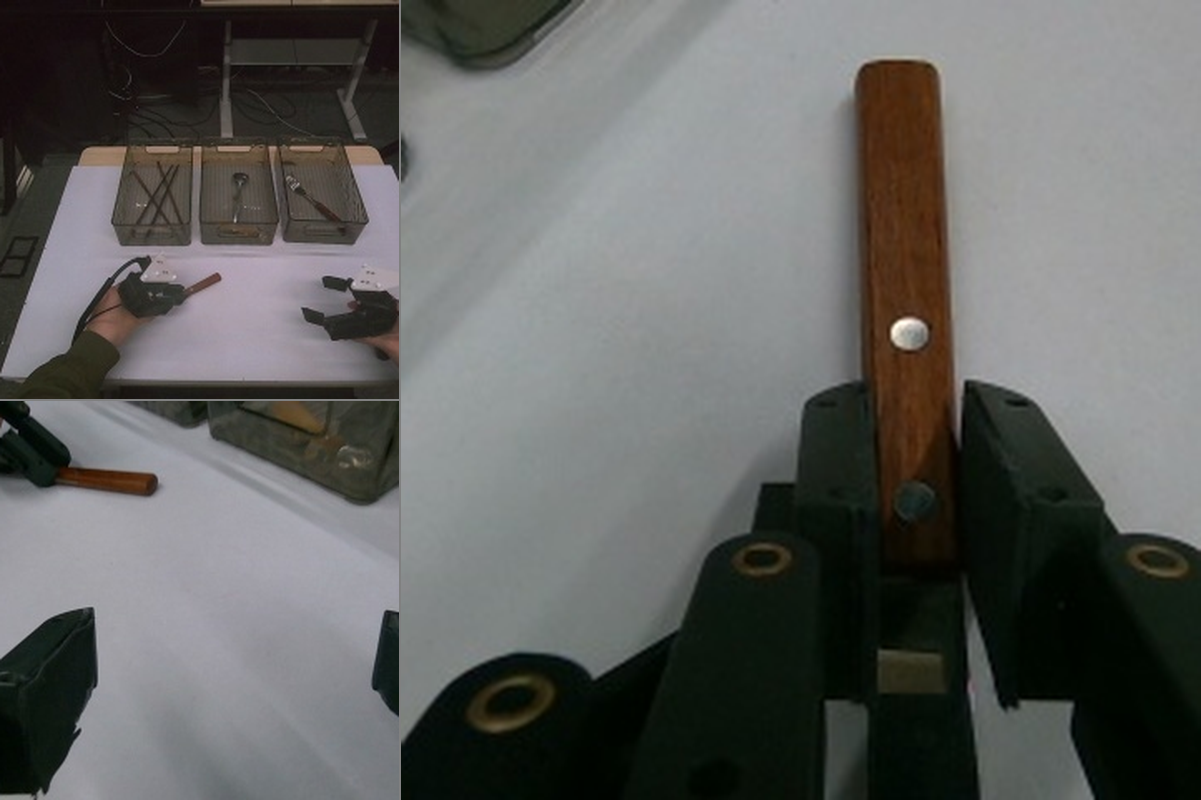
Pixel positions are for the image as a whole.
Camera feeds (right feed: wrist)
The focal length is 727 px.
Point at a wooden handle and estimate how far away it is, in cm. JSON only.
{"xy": [906, 302], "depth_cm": 9.8}
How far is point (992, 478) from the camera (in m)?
0.08
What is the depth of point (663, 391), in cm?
11.8
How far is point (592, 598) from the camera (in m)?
0.10
